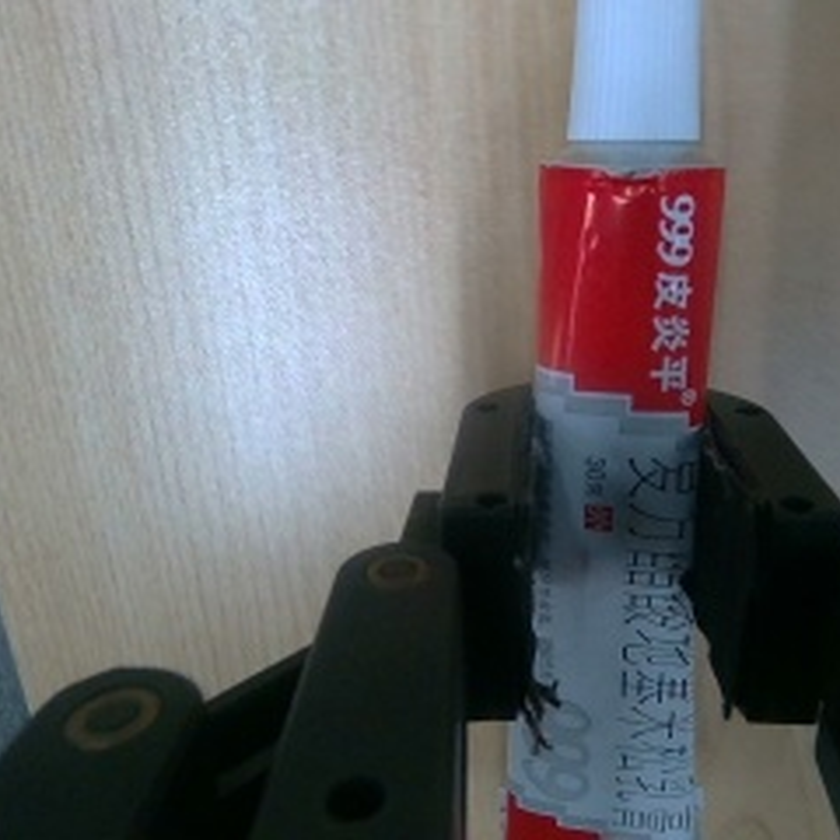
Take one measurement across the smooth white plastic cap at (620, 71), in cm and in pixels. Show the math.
Actual size ≈ 1.3 cm
Edges: (577, 70), (699, 73)
Size in pixels = √((699 − 577)² + (73 − 70)²) = 122 px
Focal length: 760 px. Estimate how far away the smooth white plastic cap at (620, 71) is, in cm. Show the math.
Depth = focal length × actual size ÷ size in pixels = 760 × 1.3 ÷ 122 = 8.1 cm
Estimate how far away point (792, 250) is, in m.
0.111
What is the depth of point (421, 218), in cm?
10.8
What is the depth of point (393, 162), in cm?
10.5
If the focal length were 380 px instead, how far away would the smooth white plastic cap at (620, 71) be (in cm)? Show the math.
Depth = focal length × actual size ÷ size in pixels = 380 × 1.3 ÷ 122 = 4.0 cm
